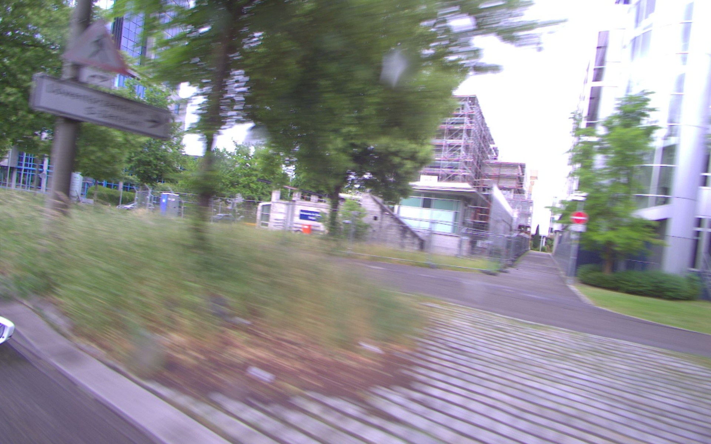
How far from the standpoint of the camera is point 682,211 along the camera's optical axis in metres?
18.3

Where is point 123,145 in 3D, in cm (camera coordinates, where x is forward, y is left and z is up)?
(1190, 763, 271)

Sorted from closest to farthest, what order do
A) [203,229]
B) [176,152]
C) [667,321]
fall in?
[203,229], [667,321], [176,152]

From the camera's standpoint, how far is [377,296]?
20.5 ft

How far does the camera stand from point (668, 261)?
1835cm

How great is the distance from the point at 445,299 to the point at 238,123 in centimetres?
533

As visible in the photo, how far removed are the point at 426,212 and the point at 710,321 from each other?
68.0 feet

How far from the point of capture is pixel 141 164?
32.9 meters

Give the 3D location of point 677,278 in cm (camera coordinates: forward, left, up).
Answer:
(1716, -1506, -208)

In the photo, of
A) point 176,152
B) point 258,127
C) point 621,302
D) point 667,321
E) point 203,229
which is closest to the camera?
point 203,229

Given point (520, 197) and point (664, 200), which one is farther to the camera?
point (520, 197)

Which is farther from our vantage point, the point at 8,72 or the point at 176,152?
the point at 176,152

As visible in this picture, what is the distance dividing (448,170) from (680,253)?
114 ft

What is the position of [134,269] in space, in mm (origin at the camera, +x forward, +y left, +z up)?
(4479, 2723, -444)

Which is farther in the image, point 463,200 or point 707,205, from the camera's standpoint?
point 463,200

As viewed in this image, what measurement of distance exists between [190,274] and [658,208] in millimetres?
22306

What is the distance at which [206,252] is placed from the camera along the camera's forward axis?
497 centimetres

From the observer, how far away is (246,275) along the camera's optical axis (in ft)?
14.5

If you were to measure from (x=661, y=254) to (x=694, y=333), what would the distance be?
1360 centimetres

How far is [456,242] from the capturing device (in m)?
28.4

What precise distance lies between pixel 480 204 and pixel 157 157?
2906 centimetres

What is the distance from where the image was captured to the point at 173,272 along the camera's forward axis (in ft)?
14.2

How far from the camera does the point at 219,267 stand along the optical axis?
4690 mm
